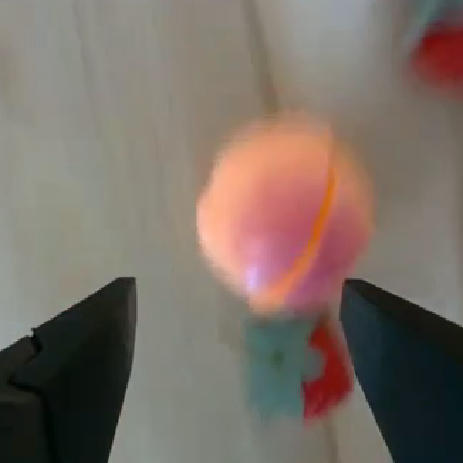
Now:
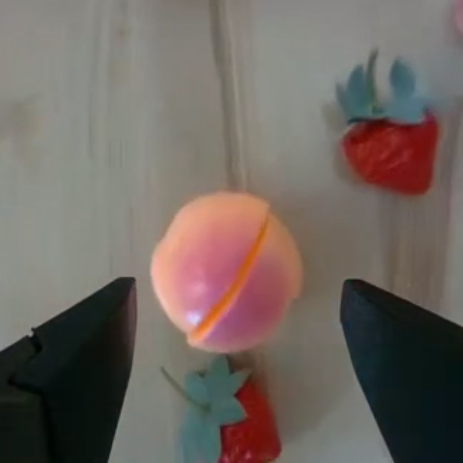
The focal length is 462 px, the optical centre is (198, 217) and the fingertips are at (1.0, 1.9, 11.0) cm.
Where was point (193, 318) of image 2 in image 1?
[255, 280]
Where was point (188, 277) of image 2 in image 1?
[242, 234]
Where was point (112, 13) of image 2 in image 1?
out of view
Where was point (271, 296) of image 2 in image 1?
[344, 247]
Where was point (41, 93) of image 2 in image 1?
[17, 32]
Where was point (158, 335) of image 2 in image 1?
[211, 295]
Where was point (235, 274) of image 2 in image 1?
[301, 232]
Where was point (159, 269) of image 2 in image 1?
[207, 223]
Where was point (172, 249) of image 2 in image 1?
[220, 203]
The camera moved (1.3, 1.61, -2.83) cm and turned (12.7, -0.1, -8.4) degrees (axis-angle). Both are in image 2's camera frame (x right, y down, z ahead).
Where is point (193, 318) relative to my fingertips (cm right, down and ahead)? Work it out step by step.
Same point in image 1: (255, 280)
Lens distortion: small
Corrected for the turn = (255, 280) rotated by (-12.7, 0.1, 8.4) degrees = (241, 397)
Disparity in y = 397 − 318 = 79 px
Pixels from centre = 397 − 217 = 180 px
Depth = (focal length × move down − pixels from centre × move ahead) / disparity = (462 × 1.61 − 180 × (-2.83)) / 79 = (743.82 − (-509.4)) / 79 = 1253.22 / 79 = 15.9 cm
Right of the camera = (x − centre x) × depth / focal length = (193 − 198) × 15.9 / 462 = -0.2 cm
Down from the camera = (y − centre y) × depth / focal length = (318 − 217) × 15.9 / 462 = 3.5 cm
Offset = (right, down, depth) − fingertips = (-0.2, 3.5, 15.9) − (1.0, 1.9, 11.0) = (-1.2, 1.6, 4.9) cm
Would closing now pinch that exact spot? no
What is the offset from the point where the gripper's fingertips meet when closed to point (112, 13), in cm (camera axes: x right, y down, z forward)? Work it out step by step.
Same point in image 1: out of view, so can't triangulate
Estimated depth ≈ 19.7 cm
Right of the camera = (x − centre x) × depth / focal length = (112 − 198) × 19.7 / 462 = -3.7 cm
Down from the camera = (y − centre y) × depth / focal length = (13 − 217) × 19.7 / 462 = -8.7 cm
Offset = (right, down, depth) − fingertips = (-3.7, -8.7, 19.7) − (1.0, 1.9, 11.0) = (-4.7, -10.6, 8.7) cm
Would closing now pinch that exact spot? no
